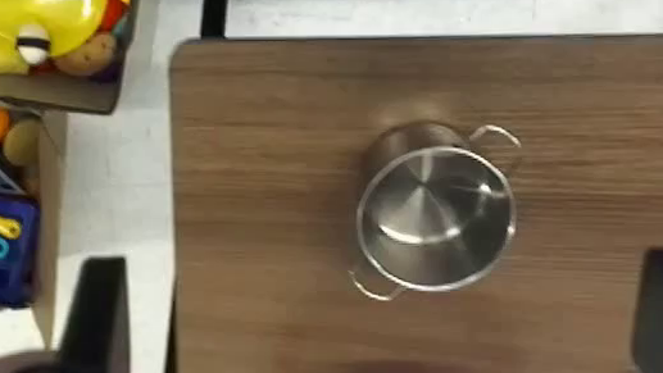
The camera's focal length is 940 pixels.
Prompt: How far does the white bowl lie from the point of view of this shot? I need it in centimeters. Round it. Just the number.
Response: Not in the image

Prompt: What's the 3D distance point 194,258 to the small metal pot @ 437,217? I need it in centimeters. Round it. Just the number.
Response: 18

